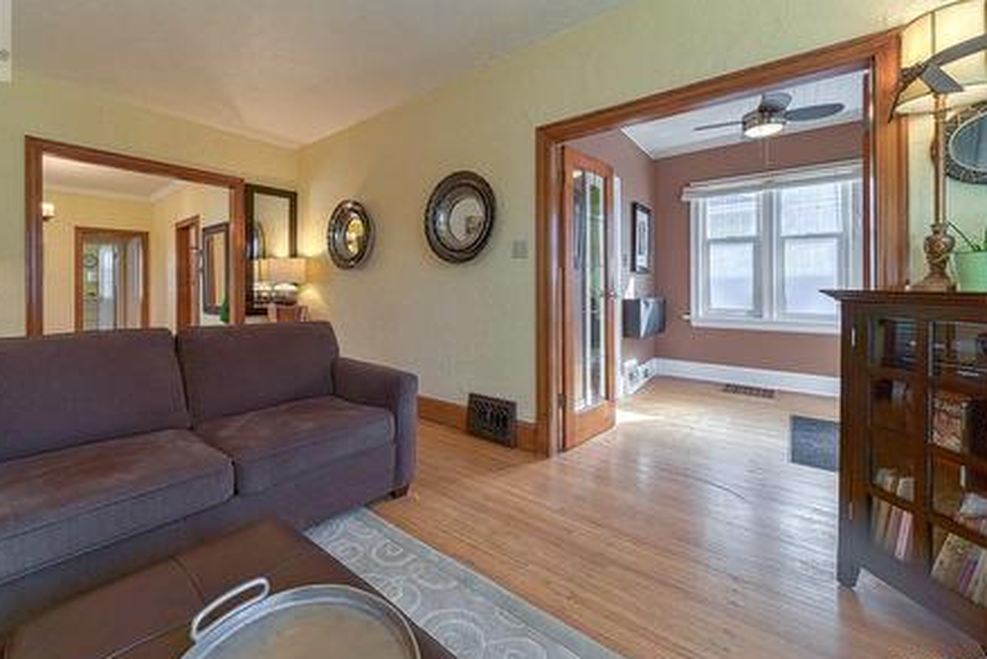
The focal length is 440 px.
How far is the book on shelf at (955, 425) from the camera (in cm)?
122.8
